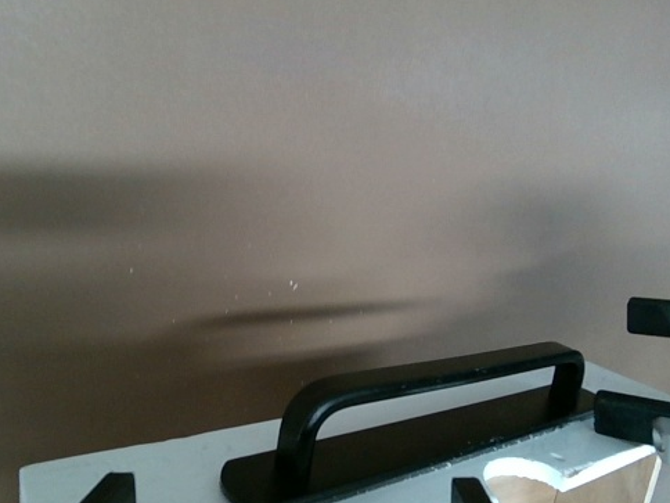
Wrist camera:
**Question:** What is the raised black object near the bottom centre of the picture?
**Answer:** It is a black handle fixed to a white surface.

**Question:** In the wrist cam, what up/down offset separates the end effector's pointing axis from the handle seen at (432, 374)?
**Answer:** Up by 1.6 cm.

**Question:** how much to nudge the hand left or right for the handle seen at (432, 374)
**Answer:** Right by 5.6 cm.

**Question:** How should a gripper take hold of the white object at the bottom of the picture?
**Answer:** Close the gripper around the middle of the raised black bar on top, then pull gently and steadily.

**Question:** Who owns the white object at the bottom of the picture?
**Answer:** The photo doesn't show who owns it, so I can't tell.

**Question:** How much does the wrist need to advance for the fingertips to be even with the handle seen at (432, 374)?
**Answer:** 7.5 cm.

